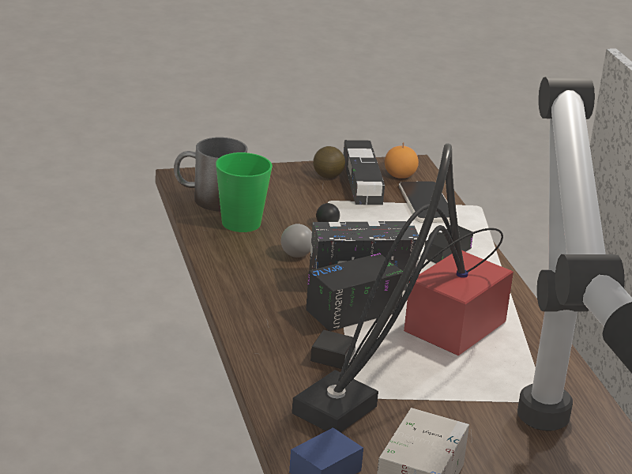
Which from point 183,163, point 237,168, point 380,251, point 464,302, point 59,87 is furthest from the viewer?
point 59,87

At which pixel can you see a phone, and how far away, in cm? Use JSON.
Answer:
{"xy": [423, 197], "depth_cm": 249.6}

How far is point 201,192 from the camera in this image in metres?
2.415

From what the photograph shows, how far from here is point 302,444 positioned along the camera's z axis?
1797mm

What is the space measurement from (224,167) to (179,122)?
2415mm

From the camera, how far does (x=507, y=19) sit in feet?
19.262

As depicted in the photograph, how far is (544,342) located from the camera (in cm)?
187.8

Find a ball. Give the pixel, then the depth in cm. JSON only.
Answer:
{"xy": [329, 162], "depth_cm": 252.1}

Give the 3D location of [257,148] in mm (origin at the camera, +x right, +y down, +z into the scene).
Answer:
(-188, -281, 4606)

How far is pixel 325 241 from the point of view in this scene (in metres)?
2.161

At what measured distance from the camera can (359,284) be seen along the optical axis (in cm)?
209.4

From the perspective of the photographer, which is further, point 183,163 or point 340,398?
point 183,163

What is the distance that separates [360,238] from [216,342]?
0.270 m

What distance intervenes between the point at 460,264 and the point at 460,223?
36.6 centimetres

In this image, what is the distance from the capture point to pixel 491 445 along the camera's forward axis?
1883 mm

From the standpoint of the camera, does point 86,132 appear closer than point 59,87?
Yes

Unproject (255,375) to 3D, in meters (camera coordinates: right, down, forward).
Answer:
(-0.083, 0.191, 1.990)

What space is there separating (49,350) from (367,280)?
1.587 m

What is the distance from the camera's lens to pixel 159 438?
321.8 centimetres
